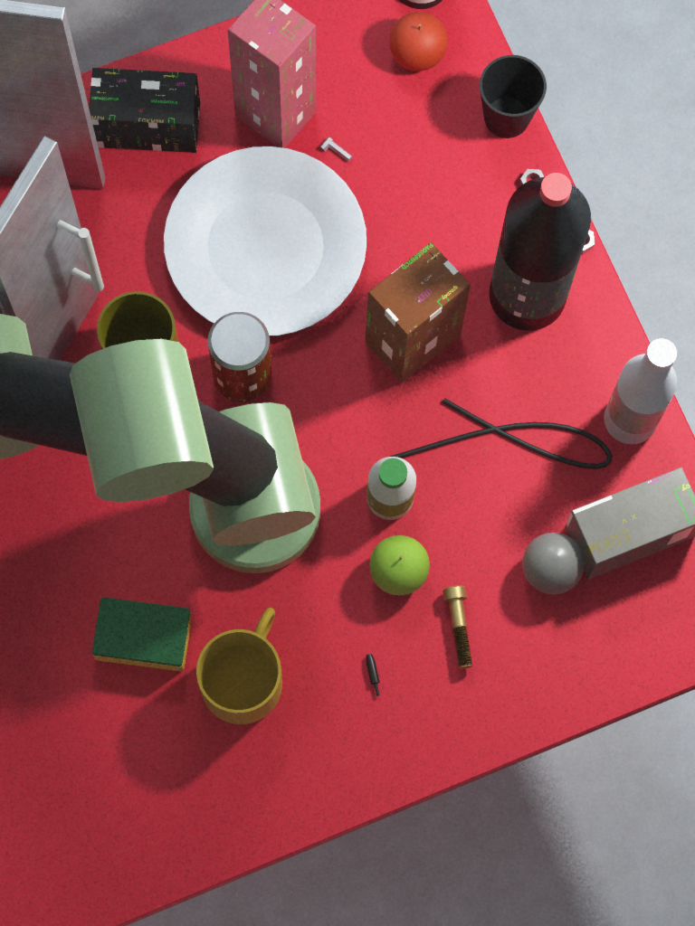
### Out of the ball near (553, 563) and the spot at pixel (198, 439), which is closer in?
the spot at pixel (198, 439)

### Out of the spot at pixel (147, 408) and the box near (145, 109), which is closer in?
the spot at pixel (147, 408)

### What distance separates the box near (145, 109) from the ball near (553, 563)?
0.68 metres

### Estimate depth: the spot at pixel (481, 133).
2.53 metres

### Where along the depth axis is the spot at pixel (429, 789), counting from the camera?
2.33 metres

